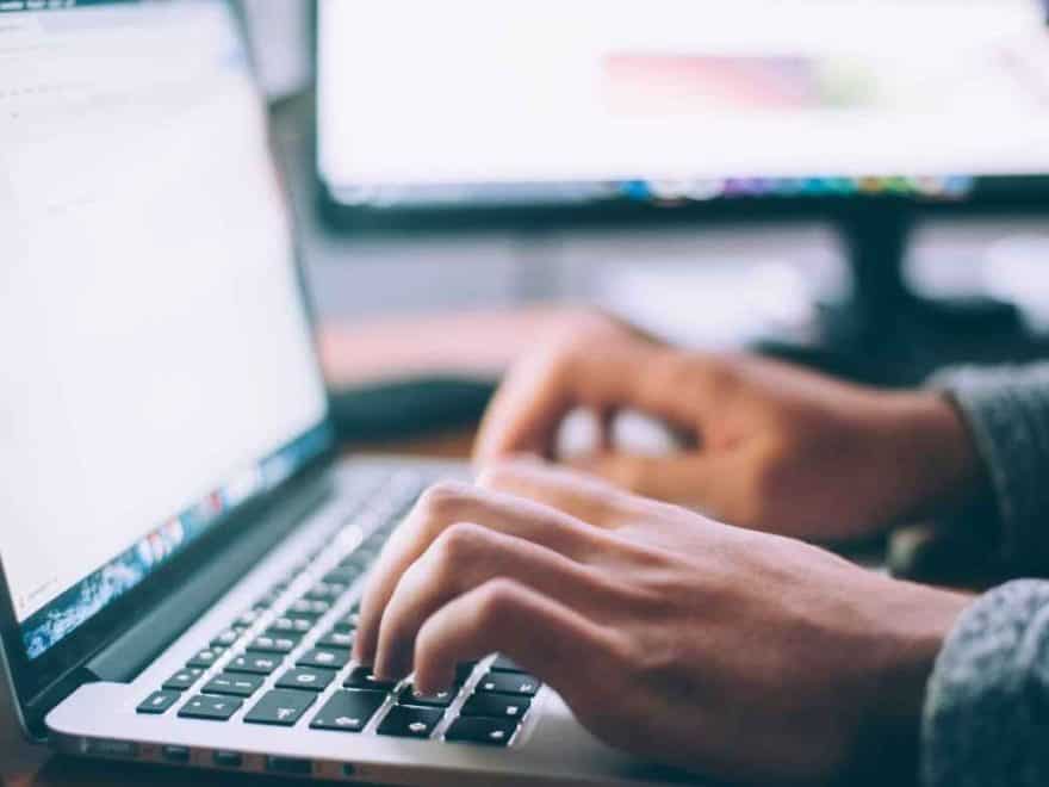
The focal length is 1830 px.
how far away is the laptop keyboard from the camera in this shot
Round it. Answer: 0.55 m
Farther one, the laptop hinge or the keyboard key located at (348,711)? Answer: the laptop hinge
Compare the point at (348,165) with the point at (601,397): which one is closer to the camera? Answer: the point at (601,397)
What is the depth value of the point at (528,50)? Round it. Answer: 0.88 m
